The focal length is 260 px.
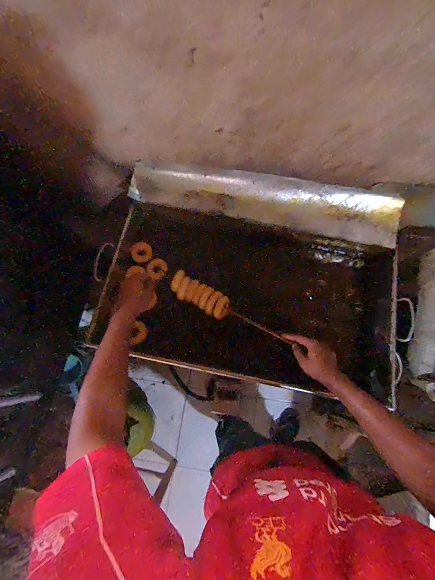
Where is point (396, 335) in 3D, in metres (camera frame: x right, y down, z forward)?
(0.498, 0.127, 0.718)

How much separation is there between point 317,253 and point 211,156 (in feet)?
1.462

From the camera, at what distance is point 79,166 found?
28.19 inches

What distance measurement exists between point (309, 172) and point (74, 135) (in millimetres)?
646

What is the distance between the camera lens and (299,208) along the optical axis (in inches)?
32.16

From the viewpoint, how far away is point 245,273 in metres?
0.833

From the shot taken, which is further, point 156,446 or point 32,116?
point 156,446

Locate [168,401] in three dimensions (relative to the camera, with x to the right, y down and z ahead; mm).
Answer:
(-277, 633, 1470)

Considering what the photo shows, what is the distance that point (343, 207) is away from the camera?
0.791 m

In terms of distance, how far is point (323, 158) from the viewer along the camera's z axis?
0.699 metres

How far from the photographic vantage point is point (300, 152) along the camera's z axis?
0.699 m

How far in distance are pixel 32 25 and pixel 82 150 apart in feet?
0.784

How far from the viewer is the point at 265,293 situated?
827 millimetres

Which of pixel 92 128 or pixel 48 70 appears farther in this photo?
pixel 92 128

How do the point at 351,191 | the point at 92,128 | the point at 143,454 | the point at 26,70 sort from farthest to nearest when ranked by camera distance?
the point at 143,454, the point at 351,191, the point at 92,128, the point at 26,70

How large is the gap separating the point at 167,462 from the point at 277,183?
1.354 m

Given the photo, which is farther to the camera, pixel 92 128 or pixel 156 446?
pixel 156 446

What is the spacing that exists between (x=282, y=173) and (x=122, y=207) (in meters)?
0.496

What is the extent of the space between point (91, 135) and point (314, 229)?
0.708 m

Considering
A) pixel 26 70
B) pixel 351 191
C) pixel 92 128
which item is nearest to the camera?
pixel 26 70

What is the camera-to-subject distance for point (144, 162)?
77.1 centimetres

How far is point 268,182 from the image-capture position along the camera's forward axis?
0.778 m

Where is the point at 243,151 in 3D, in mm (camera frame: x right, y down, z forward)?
(74, -387, 723)
